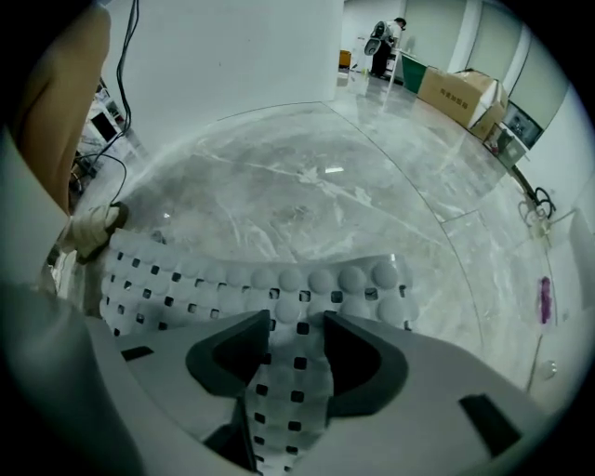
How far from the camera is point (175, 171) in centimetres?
23.3

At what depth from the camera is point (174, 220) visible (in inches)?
6.91

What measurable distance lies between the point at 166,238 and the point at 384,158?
0.40 m

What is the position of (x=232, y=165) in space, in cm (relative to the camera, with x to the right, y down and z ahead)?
(-11.3, -13.2, 22.0)

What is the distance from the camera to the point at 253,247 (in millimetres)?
154

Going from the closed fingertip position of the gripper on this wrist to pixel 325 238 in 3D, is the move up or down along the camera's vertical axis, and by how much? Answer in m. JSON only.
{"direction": "up", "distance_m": 0.054}

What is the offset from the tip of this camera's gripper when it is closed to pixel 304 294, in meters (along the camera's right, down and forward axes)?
(0.014, -0.008, 0.005)

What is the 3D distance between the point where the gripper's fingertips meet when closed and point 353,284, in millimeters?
57

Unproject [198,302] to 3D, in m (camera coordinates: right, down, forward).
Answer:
(-0.089, 0.057, 0.106)

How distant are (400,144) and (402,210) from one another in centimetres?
23.0

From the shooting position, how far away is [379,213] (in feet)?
0.55

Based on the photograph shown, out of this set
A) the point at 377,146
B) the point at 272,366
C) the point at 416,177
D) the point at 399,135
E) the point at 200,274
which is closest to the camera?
the point at 272,366

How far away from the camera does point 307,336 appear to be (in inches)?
3.88

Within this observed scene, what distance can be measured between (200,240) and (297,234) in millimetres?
124

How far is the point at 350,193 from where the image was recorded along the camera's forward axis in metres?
0.18

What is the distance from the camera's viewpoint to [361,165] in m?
0.21

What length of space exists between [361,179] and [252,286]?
0.21 metres

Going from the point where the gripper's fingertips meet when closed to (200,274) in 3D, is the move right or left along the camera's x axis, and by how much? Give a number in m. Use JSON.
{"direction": "left", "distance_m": 0.084}

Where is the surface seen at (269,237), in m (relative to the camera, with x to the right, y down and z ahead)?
(-0.031, -0.003, 0.159)

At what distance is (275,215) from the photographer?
171 millimetres

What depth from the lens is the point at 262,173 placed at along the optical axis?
0.21 meters

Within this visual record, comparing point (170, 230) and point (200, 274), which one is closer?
point (200, 274)

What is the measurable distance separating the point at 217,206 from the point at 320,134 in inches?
10.11

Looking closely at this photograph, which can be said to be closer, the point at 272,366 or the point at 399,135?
the point at 272,366

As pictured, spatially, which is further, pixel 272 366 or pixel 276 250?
pixel 276 250

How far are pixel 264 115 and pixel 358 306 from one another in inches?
19.21

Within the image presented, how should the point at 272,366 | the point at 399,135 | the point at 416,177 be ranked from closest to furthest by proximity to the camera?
the point at 272,366 → the point at 416,177 → the point at 399,135
